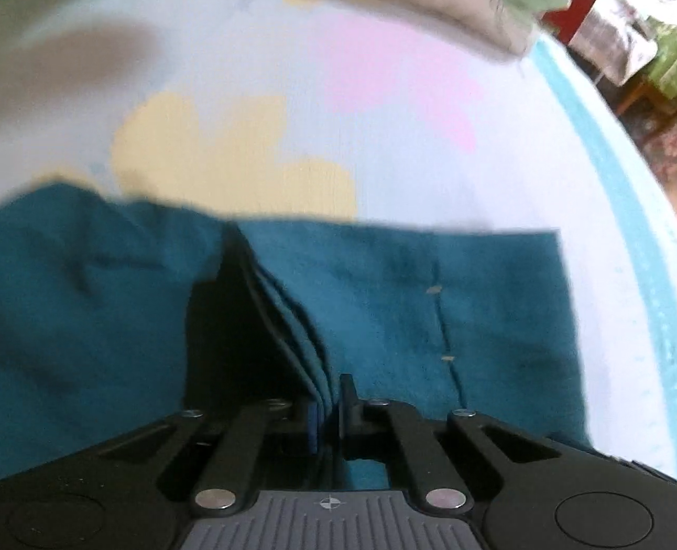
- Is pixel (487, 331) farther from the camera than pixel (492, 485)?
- yes
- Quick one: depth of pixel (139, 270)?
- 181mm or so.
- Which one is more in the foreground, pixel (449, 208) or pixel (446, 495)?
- Going with pixel (446, 495).
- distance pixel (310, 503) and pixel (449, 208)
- About 278mm.
